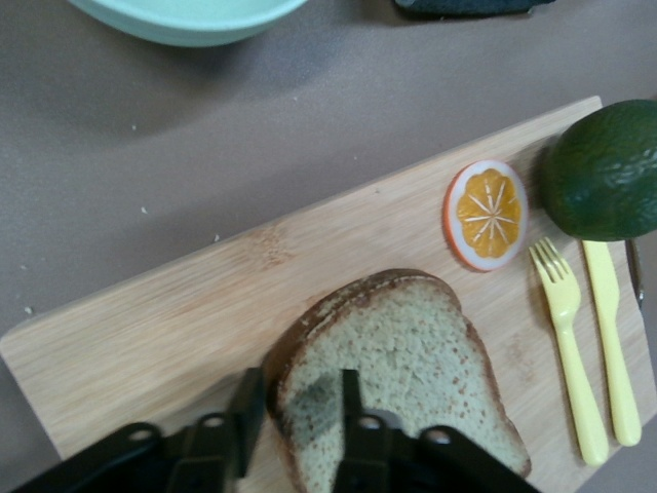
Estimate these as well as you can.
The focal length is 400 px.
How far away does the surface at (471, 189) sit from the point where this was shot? 204 millimetres
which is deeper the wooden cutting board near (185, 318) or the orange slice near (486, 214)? the orange slice
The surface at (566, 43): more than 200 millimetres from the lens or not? yes
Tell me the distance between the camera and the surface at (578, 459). 258 millimetres
